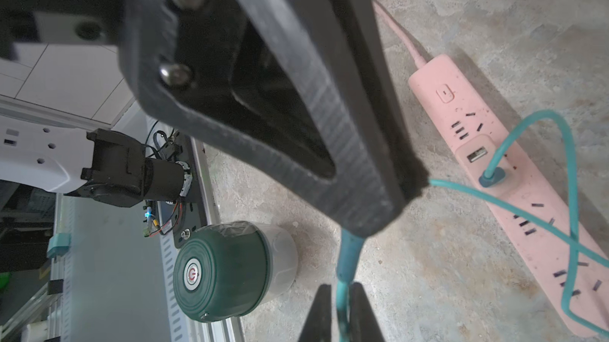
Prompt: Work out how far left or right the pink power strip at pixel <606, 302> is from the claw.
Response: right by 18cm

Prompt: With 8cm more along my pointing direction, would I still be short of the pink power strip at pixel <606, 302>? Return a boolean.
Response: false

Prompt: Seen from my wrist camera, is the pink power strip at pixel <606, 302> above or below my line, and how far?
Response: down by 7cm

